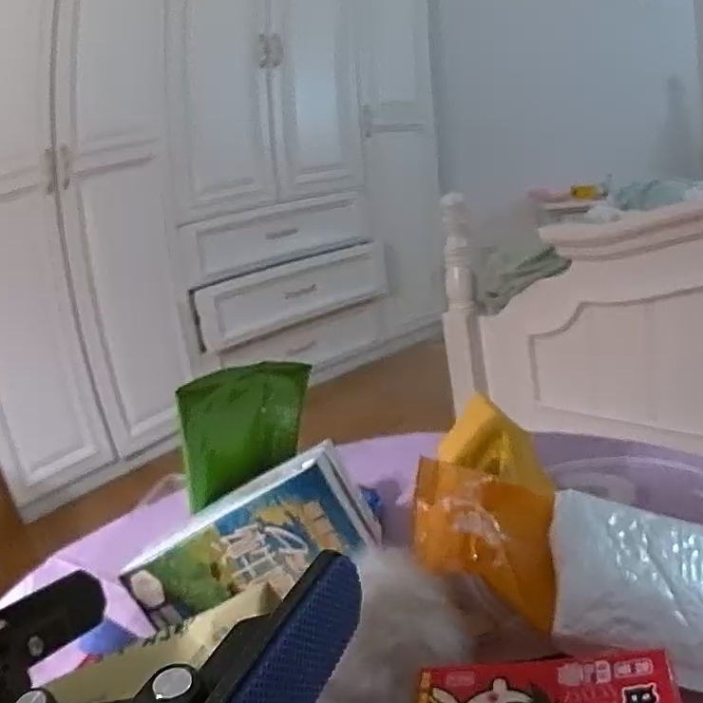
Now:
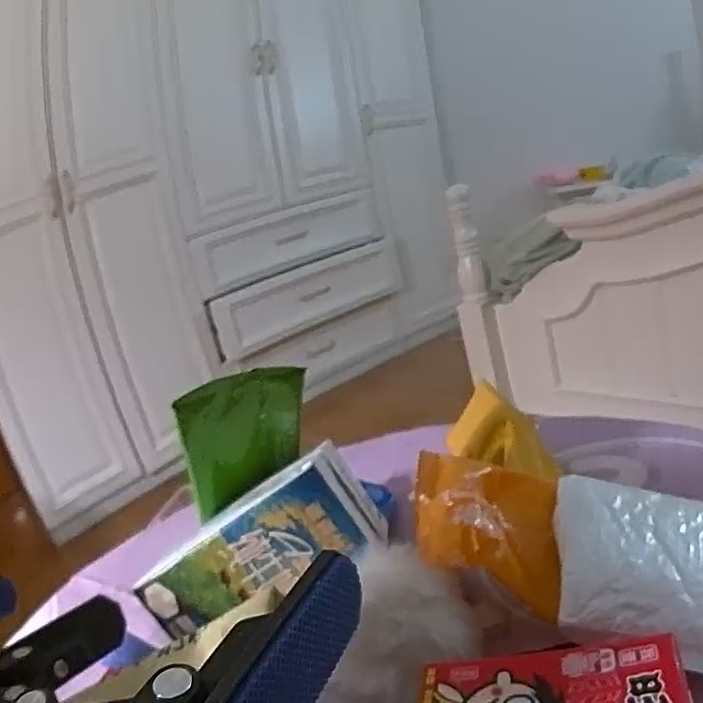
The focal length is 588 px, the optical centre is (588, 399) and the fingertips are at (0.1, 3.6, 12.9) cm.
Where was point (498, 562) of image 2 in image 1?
[495, 571]
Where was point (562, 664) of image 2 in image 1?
[558, 674]
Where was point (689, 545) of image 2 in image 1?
[681, 565]
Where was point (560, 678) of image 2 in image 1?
[557, 687]
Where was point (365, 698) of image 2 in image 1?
[358, 700]
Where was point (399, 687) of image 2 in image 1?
[392, 690]
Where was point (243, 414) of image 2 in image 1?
[245, 406]
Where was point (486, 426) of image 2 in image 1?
[481, 436]
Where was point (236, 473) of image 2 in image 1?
[231, 465]
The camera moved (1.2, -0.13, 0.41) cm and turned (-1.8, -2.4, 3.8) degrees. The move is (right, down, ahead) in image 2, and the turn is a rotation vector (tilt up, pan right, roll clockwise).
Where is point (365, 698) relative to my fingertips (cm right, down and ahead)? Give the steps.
In image 1: (358, 700)
Lens distortion: too large to triangulate
Depth by eye ≈ 16.9 cm
Right of the camera ≈ -7.5 cm
Down from the camera ≈ 10.1 cm
From the fingertips = (right, down, depth) - fingertips = (-7.5, 10.1, 16.9) - (0.1, 3.6, 12.9) = (-7.6, 6.5, 4.0) cm
Would the fingertips close on that exact spot? no
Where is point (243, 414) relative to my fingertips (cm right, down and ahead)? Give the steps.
In image 1: (245, 406)
Lens distortion: too large to triangulate
Depth by eye ≈ 21.0 cm
Right of the camera ≈ -14.1 cm
Down from the camera ≈ 0.6 cm
From the fingertips = (right, down, depth) - fingertips = (-14.1, 0.6, 21.0) - (0.1, 3.6, 12.9) = (-14.2, -3.0, 8.1) cm
Would the fingertips close on that exact spot? no
